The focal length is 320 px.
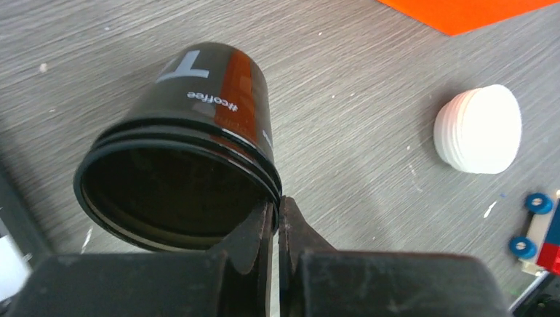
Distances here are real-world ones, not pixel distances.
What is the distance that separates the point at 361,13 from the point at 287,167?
0.539 ft

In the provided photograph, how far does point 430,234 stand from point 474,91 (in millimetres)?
165

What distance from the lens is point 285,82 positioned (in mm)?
276

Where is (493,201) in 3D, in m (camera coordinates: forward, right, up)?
(0.404, 0.277, -0.055)

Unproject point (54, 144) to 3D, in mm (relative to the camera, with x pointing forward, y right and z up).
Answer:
(212, -153, 10)

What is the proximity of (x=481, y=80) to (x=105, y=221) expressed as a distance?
417 mm

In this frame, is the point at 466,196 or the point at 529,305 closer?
the point at 466,196

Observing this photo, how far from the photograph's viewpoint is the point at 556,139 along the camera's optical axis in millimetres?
449

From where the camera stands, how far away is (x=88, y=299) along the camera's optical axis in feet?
0.100

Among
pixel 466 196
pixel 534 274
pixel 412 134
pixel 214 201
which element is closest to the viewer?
pixel 214 201

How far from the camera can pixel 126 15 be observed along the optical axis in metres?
0.223

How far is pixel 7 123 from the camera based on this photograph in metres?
0.201

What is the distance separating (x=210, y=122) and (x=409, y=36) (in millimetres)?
287

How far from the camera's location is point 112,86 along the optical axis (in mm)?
223

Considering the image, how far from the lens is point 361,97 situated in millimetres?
309

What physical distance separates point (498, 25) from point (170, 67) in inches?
16.01

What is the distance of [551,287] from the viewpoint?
0.457 meters

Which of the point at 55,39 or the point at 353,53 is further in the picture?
the point at 353,53

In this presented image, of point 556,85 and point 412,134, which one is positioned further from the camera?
point 556,85

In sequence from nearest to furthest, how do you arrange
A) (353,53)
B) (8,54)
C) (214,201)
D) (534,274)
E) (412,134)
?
1. (214,201)
2. (8,54)
3. (353,53)
4. (412,134)
5. (534,274)

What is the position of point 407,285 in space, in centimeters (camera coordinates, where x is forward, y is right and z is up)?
(3.2, 1.3, -1.3)

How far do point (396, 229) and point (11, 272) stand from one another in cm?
33.0

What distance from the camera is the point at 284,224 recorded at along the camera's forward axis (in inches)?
4.04
